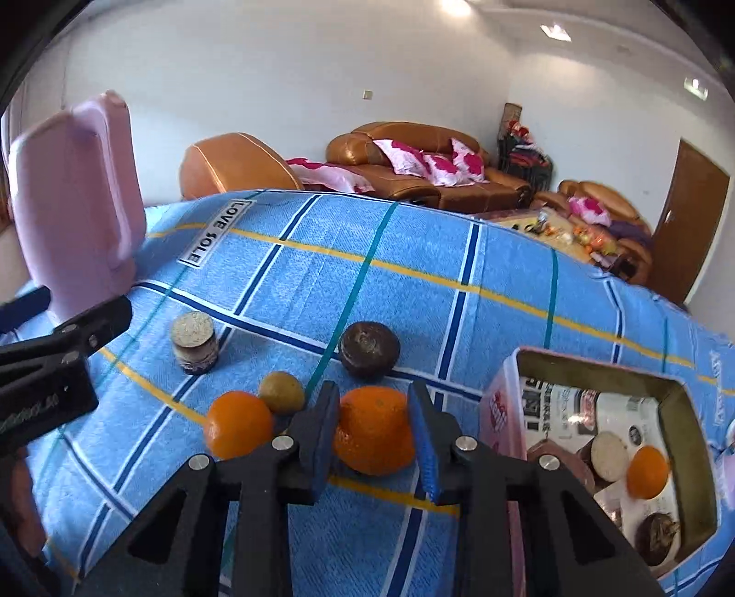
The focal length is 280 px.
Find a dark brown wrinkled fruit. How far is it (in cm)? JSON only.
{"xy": [368, 349], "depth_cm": 16.7}
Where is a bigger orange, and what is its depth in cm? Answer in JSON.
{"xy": [373, 440], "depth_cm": 11.5}
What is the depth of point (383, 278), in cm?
21.3
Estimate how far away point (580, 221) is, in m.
2.16
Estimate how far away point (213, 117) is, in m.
1.38
